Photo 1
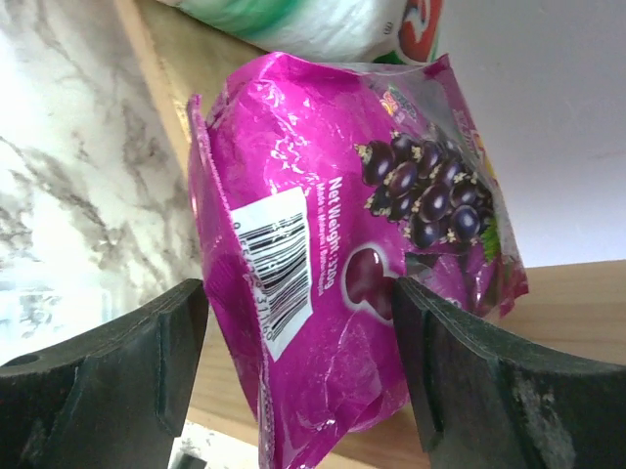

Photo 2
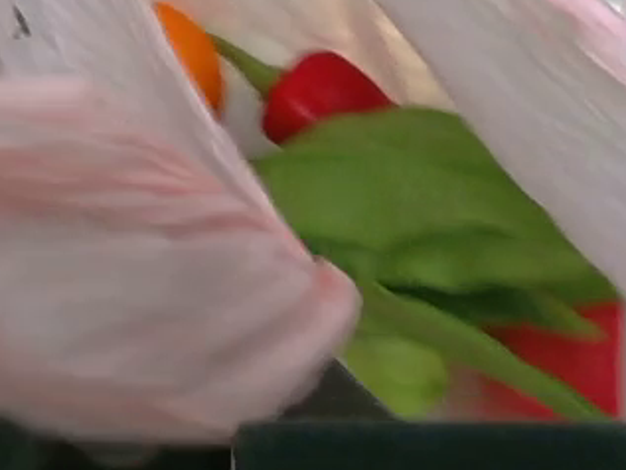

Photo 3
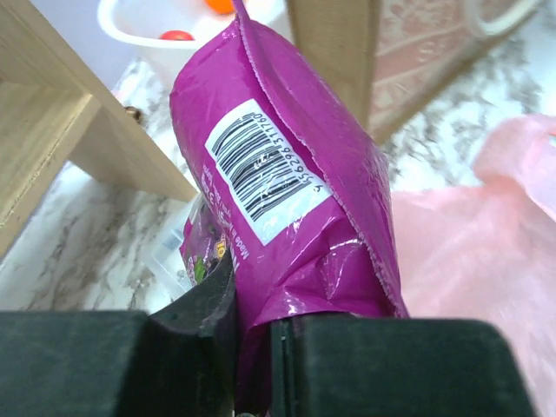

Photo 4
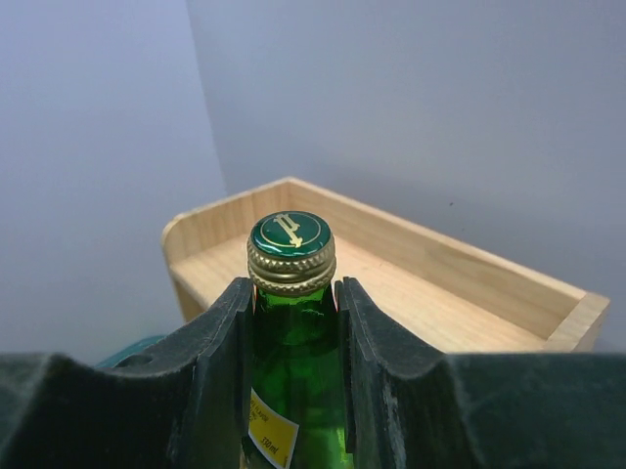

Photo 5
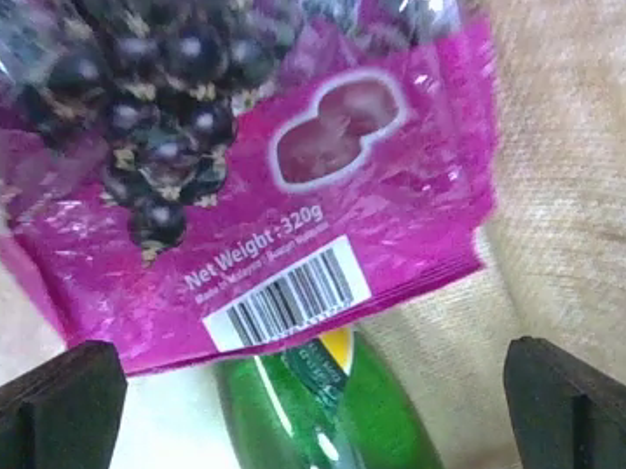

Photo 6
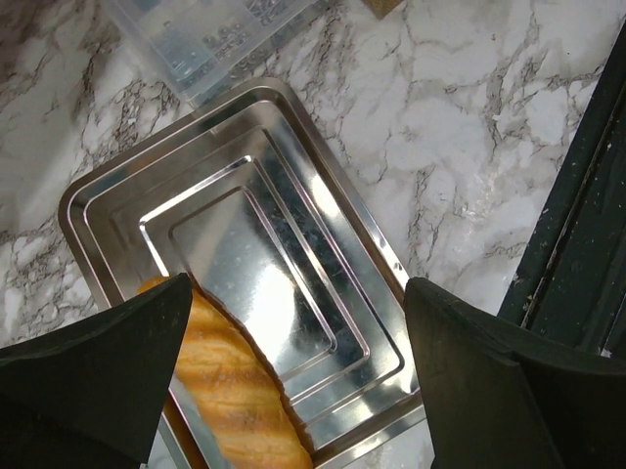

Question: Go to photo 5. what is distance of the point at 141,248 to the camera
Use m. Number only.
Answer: 0.178

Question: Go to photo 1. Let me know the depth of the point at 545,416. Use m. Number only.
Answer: 0.054

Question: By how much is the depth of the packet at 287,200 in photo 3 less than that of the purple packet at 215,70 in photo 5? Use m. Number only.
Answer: 0.069

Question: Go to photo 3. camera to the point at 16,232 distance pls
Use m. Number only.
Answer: 0.254

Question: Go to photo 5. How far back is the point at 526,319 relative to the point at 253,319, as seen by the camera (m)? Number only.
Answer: 0.063

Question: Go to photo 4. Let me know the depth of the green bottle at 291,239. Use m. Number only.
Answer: 0.119

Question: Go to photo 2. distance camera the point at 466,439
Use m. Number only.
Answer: 0.035

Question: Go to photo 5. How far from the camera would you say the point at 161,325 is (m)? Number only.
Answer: 0.190

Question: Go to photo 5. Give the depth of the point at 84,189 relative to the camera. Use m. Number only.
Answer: 0.168

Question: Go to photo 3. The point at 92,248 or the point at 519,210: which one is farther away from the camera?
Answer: point at 92,248

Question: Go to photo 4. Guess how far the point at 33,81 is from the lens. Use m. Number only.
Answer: 0.588

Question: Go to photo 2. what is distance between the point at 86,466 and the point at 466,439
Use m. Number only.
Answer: 0.021

